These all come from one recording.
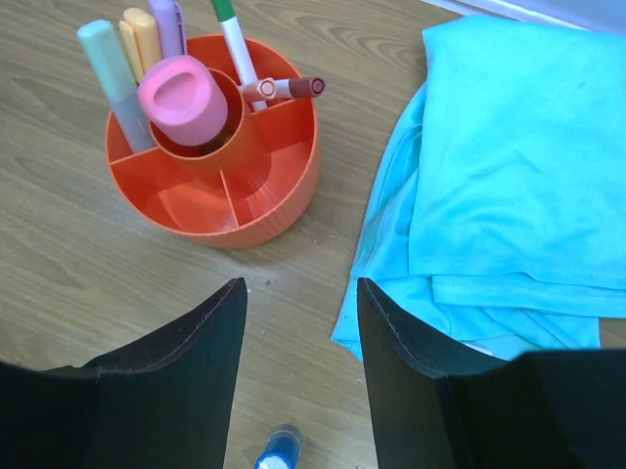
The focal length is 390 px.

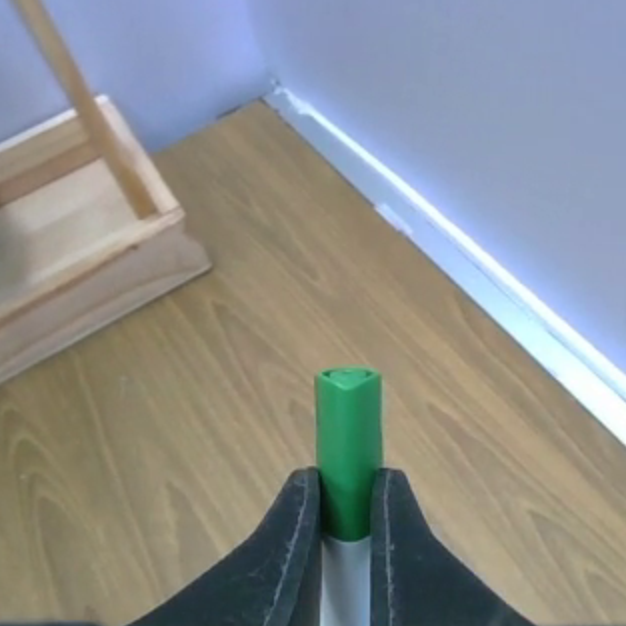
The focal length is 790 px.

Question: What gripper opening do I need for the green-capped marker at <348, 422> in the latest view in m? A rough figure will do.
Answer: 0.01

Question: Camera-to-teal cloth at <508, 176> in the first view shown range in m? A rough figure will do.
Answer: 0.32

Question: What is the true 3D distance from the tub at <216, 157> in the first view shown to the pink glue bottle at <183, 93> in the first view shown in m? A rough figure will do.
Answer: 0.05

